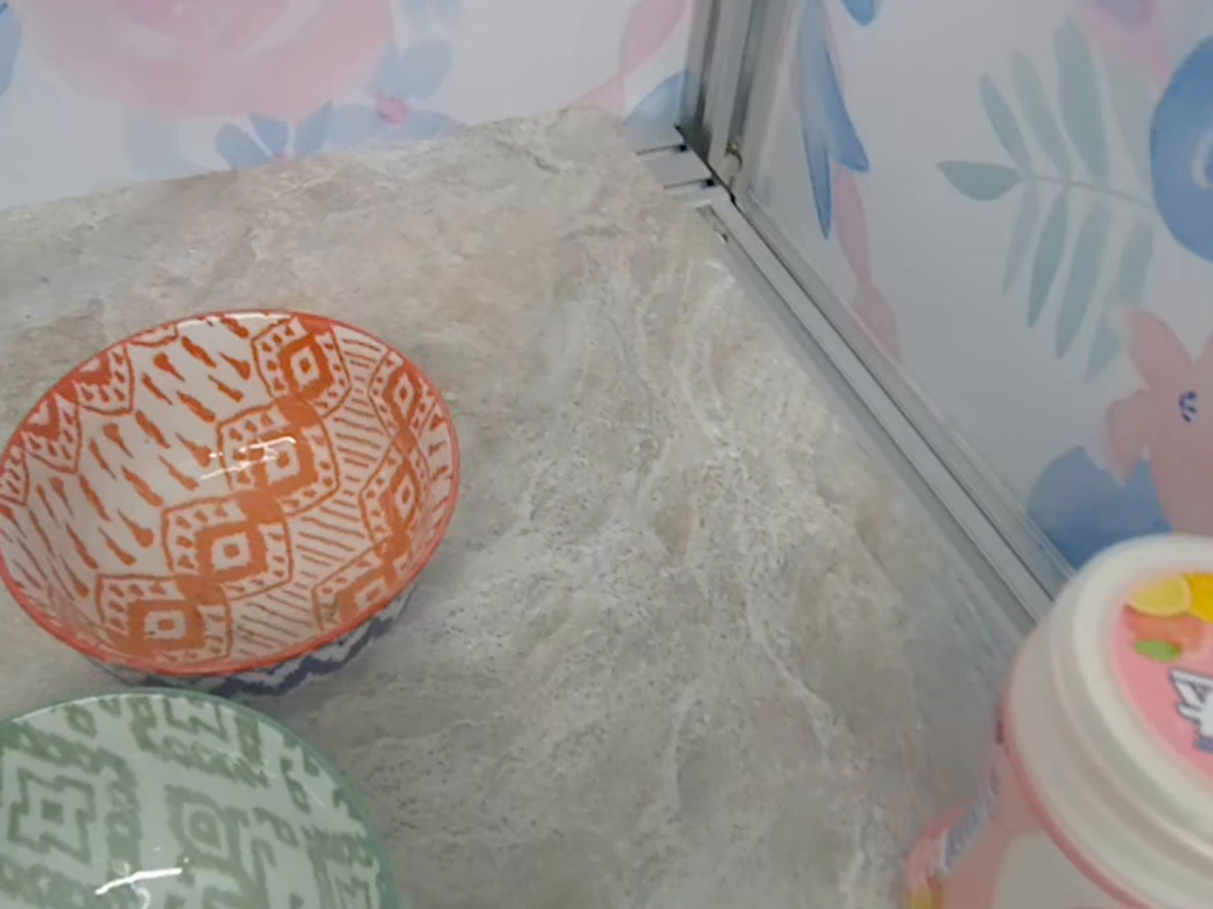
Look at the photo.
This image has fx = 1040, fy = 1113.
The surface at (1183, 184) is ninety millimetres above the work surface.
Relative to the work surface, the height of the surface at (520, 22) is thirty-seven millimetres.
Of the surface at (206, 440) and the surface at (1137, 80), the surface at (1137, 80) is higher.
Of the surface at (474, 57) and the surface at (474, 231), the surface at (474, 231) is lower.
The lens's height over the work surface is two hundred sixty millimetres.
